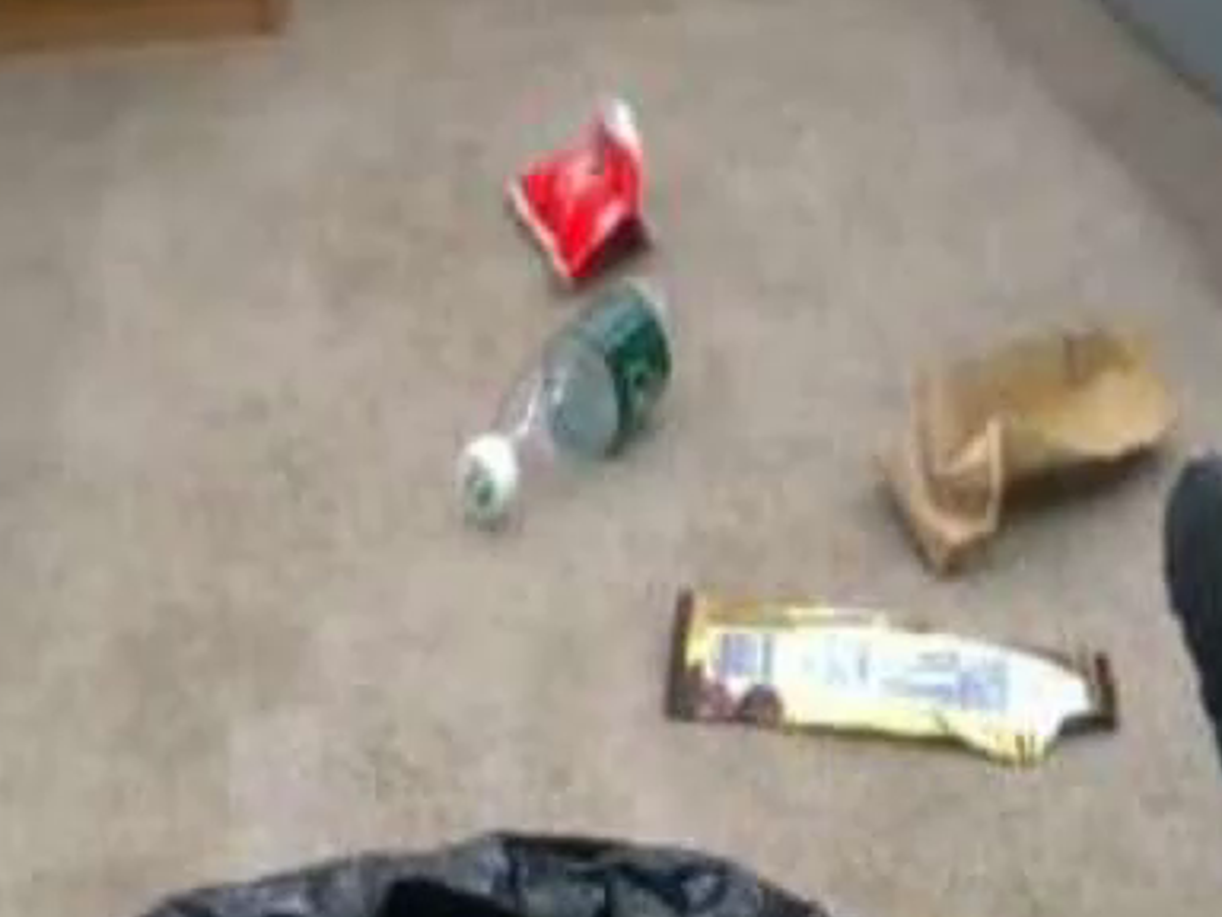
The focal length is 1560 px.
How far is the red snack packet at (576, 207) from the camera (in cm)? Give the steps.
Real span ≈ 9.9 cm
Opposite edges: (535, 242), (645, 151)
Apparent span = sqrt((645 - 535)^2 + (242 - 151)^2) = 143 px
Depth = focal length * real span / apparent span = 1560 * 9.9 / 143 = 108.0 cm
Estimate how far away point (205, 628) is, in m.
0.834
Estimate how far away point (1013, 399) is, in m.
0.844
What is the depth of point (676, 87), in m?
1.398
